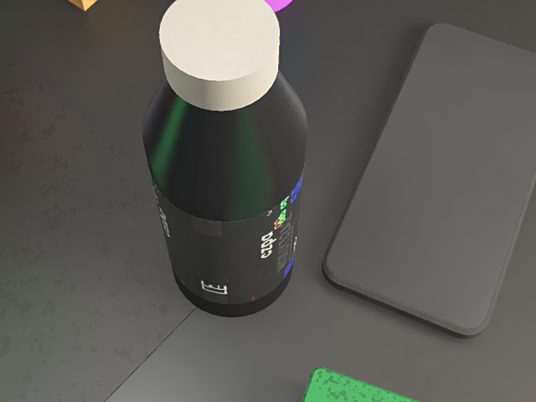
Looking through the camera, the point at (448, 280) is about 0.321 m away.
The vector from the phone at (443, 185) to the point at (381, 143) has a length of 0.032 m.
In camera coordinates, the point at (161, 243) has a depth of 0.334 m.
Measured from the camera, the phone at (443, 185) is 0.340 m away.
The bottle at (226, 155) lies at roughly 0.221 m from the camera.
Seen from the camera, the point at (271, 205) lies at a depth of 0.244 m.
